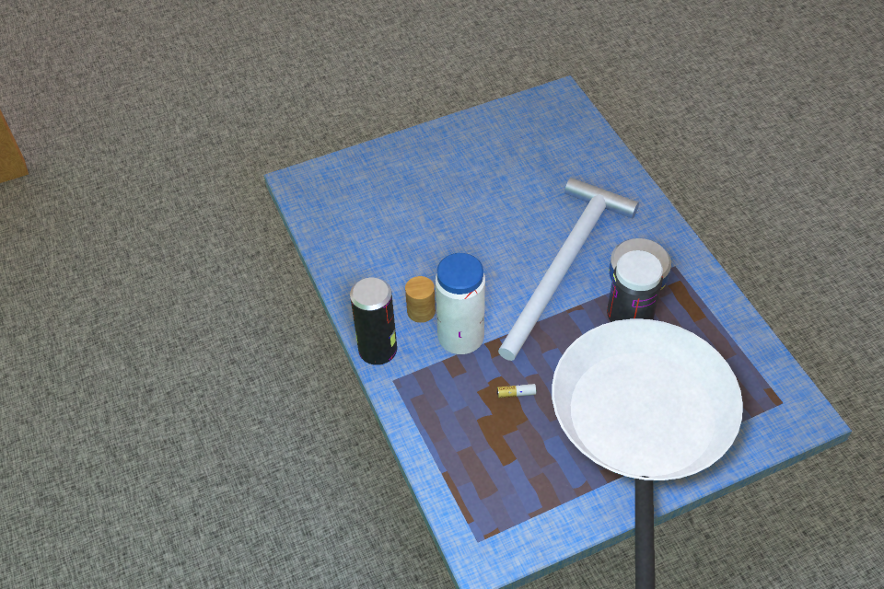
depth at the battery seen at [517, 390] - 4.5 ft
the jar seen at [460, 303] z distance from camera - 4.3 ft
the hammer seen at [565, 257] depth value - 4.9 ft
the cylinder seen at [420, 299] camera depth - 4.6 ft
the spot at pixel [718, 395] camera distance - 4.4 ft
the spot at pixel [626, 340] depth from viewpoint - 4.6 ft
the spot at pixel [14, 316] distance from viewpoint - 7.9 ft
